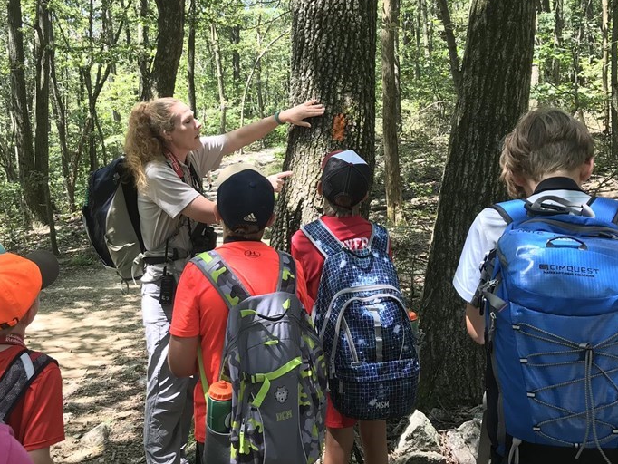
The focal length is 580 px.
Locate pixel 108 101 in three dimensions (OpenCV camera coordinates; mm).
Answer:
(-8652, -5601, 24221)

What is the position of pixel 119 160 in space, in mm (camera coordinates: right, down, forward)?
(-1075, -402, 3207)

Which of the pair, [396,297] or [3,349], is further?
[396,297]

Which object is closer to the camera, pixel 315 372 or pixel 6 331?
pixel 6 331

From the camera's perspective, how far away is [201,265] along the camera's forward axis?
2.25 m

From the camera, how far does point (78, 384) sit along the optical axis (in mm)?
5347

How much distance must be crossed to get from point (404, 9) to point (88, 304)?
78.4 ft

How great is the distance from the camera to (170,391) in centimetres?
315

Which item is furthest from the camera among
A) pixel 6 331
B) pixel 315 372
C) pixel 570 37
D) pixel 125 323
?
pixel 570 37

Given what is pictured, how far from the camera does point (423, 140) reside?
18.9 m

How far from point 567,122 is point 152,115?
205 cm

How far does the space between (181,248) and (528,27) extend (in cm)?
258

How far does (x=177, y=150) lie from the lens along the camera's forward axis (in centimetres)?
323

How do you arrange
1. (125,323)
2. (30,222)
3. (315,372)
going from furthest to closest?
(30,222)
(125,323)
(315,372)

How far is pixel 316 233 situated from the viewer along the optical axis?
8.78 feet

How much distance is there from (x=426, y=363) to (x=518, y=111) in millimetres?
1726

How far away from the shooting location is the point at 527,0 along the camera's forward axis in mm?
3707

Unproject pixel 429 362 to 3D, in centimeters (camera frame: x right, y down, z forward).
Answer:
(78, 83, 392)

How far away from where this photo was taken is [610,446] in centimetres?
190

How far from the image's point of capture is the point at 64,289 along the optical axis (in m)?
9.04

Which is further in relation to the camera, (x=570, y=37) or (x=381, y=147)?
(x=570, y=37)

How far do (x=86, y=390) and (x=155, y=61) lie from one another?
4.73 metres

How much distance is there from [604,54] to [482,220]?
18220 millimetres
